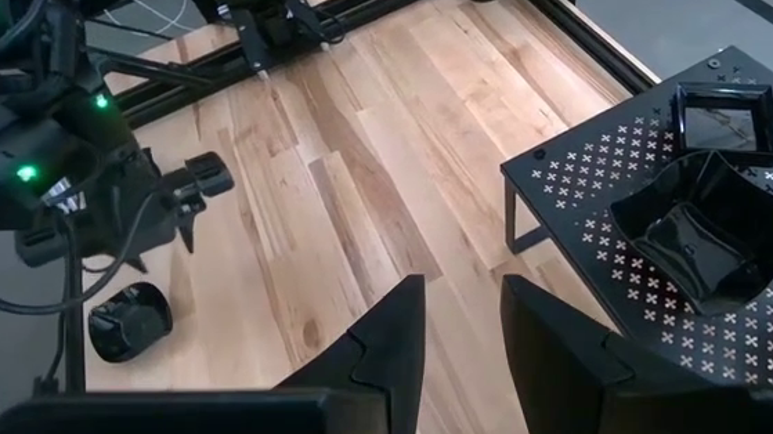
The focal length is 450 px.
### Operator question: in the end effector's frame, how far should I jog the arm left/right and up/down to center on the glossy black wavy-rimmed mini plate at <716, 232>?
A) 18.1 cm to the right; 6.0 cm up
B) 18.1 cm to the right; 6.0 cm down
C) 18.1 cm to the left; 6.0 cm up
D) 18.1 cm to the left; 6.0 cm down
B)

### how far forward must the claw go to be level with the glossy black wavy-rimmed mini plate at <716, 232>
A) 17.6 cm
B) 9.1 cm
A)

